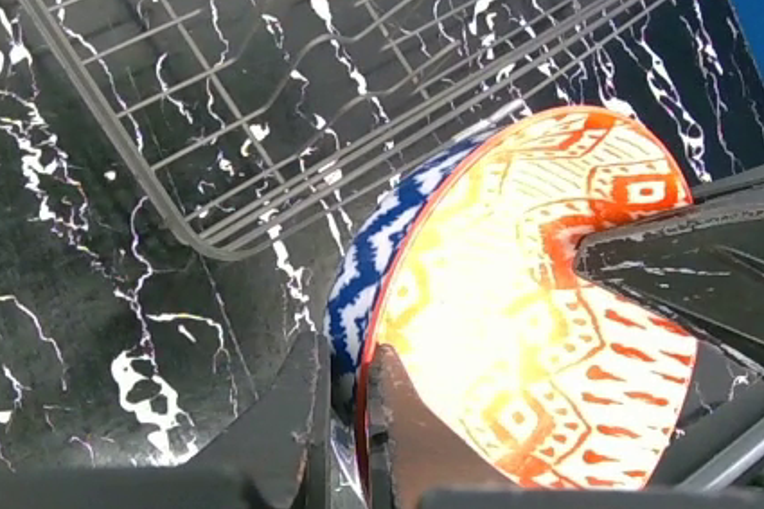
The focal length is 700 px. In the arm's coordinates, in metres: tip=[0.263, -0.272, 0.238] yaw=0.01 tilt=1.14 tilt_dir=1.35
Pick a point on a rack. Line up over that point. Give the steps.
Rack: pixel (279, 13)
Where the gripper would land: (164, 393)
Offset right in the picture ≈ 0.050 m
Offset up in the picture ≈ 0.222 m
Picture right, in the arm's axes = (cos(yaw), sin(yaw)) = (cos(0.01), sin(0.01)) = (1.000, 0.010)
Picture up, in the arm's axes = (-sin(yaw), cos(yaw)) = (-0.010, 1.000)
Move = offset right · picture right + offset up · picture up = 0.050 · (1.000, 0.010) + 0.222 · (-0.010, 1.000) = (0.048, 0.223) m
Target = tip + move = (0.263, -0.272) + (0.048, 0.223) = (0.311, -0.049) m
Distance to move = √(0.048² + 0.223²) = 0.228 m
Already lined up (within 0.02 m)? 0.228 ≥ 0.02, so no
